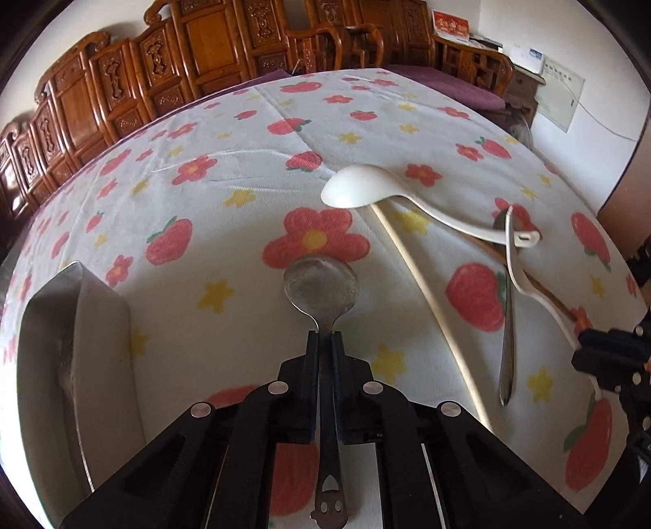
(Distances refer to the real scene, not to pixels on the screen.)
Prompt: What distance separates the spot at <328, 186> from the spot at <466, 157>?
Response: 171 mm

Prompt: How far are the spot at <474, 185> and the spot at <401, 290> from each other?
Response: 144 mm

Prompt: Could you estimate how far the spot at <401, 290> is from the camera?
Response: 145 mm

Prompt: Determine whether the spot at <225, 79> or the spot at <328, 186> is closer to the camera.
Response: the spot at <328, 186>

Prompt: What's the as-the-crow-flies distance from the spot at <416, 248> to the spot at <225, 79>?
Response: 1141 mm

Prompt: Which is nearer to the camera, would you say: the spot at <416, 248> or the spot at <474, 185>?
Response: the spot at <416, 248>

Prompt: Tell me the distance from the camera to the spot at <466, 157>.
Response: 221 mm

